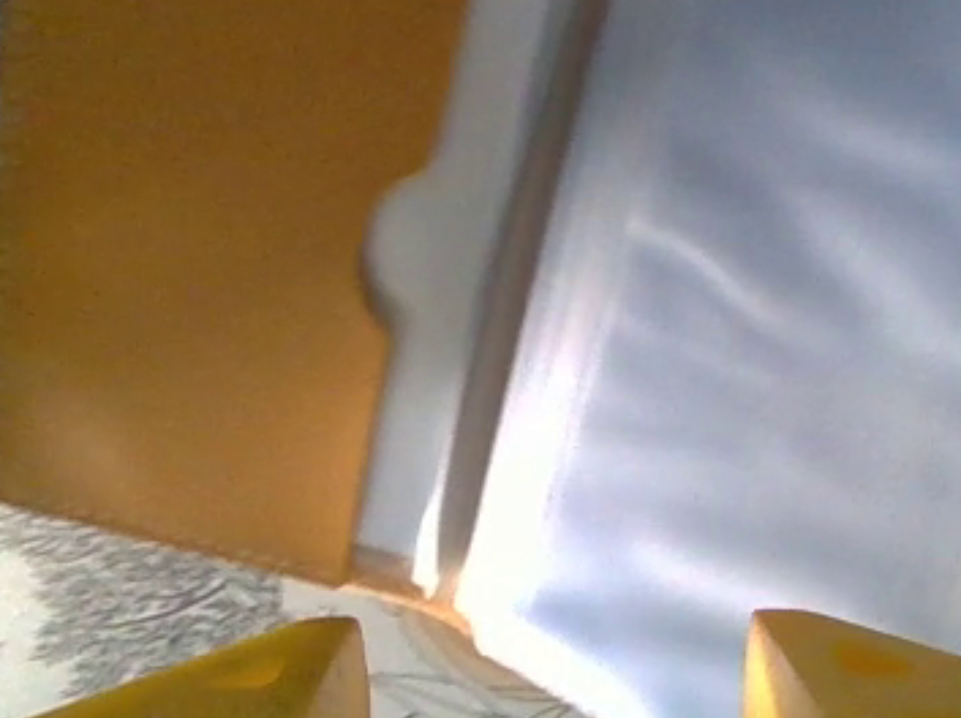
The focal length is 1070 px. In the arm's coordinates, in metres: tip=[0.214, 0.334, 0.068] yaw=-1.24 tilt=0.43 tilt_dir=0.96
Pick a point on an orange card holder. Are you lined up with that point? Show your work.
Orange card holder: at (483, 235)
Where the gripper would land: (635, 524)
Offset right in the image ≈ -0.021 m
Offset up in the image ≈ 0.036 m
Image right, in the arm's axes = (cos(yaw), sin(yaw)) = (cos(-1.24), sin(-1.24)) = (0.325, -0.946)
Image up, in the arm's axes = (-sin(yaw), cos(yaw)) = (0.946, 0.325)
Move = offset right × image right + offset up × image up = -0.021 × (0.325, -0.946) + 0.036 × (0.946, 0.325) = (0.027, 0.032) m
New position = tip + move = (0.214, 0.334) + (0.027, 0.032) = (0.241, 0.366) m
Distance to move = √(0.027² + 0.032²) = 0.042 m
Lined up (within 0.02 m)? 0.042 ≥ 0.02, so no
